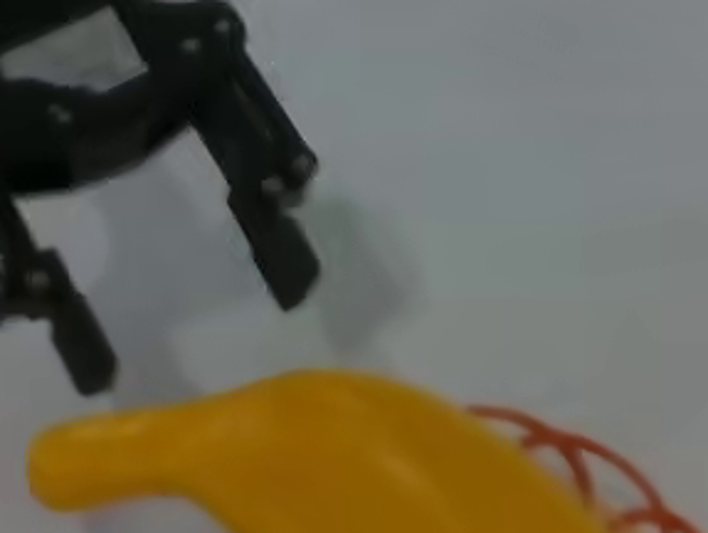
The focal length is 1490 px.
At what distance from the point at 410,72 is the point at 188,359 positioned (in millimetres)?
141

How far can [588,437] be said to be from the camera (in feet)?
1.416

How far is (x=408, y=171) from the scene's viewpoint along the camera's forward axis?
50.0cm

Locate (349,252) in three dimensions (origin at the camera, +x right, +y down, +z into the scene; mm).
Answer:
(-2, -4, 478)

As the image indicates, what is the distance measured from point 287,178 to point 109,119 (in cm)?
4.6

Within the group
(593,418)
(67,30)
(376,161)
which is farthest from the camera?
(376,161)

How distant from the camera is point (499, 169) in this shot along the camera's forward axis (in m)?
0.498

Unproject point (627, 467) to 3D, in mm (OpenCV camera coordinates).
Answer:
(75, 55, 416)

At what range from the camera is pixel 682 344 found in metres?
0.451

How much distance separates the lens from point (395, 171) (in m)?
0.500

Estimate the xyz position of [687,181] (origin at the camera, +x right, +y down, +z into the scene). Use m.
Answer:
(0.108, -0.028, 0.491)

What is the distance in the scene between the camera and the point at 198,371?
45.2 centimetres

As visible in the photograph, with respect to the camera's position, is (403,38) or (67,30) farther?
(403,38)

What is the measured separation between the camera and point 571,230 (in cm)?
48.1

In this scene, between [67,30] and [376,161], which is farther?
[376,161]

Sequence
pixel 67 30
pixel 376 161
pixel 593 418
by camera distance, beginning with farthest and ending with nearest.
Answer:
pixel 376 161, pixel 593 418, pixel 67 30

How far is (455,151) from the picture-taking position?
50.4 centimetres

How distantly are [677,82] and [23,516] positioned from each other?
0.865 ft

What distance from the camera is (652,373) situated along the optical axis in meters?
0.445

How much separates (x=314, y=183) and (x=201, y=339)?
7.2 centimetres

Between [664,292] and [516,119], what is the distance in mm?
85

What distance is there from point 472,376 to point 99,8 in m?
0.157

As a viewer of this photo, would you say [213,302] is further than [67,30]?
Yes
